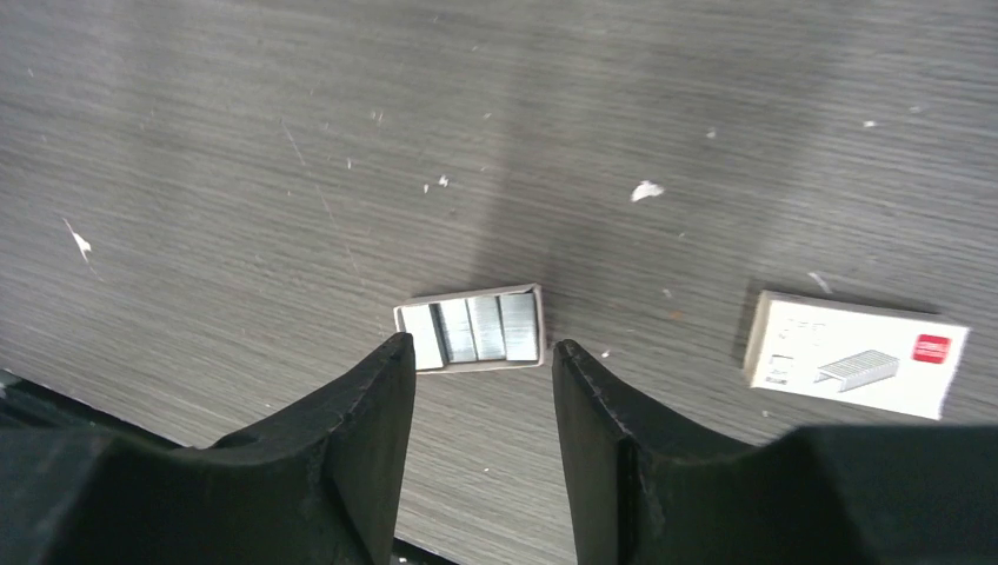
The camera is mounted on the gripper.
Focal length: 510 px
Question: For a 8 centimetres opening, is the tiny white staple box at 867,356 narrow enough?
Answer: yep

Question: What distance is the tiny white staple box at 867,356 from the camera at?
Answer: Close to 15.7 centimetres.

